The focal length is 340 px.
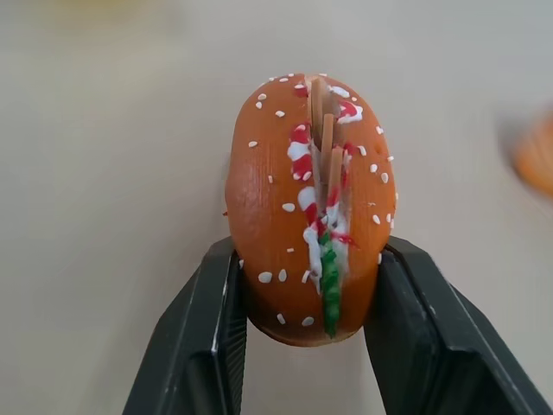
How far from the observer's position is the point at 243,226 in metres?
0.071

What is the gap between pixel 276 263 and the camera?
0.066 metres

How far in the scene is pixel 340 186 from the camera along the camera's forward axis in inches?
2.76

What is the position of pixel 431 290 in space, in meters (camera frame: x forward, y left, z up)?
(0.062, -0.029, -0.015)

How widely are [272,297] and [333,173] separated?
2.8cm

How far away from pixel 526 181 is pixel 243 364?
167 millimetres

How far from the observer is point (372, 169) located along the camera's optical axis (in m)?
0.074

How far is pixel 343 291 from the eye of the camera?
6.7 cm

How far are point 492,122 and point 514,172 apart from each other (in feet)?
0.107

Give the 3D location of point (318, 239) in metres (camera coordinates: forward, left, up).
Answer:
(0.066, -0.009, -0.006)

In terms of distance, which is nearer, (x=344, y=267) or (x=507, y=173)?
(x=344, y=267)

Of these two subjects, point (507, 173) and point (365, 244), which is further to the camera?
point (507, 173)

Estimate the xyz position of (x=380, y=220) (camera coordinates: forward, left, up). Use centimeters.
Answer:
(7.1, -2.3, -0.3)

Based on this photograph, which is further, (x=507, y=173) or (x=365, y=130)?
(x=507, y=173)

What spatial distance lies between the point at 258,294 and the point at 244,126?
0.127 ft

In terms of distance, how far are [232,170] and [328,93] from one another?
30 mm

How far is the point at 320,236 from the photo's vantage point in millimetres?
67

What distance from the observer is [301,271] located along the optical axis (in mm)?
65

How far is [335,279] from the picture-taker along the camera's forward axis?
0.217ft

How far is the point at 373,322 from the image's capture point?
7.4 cm
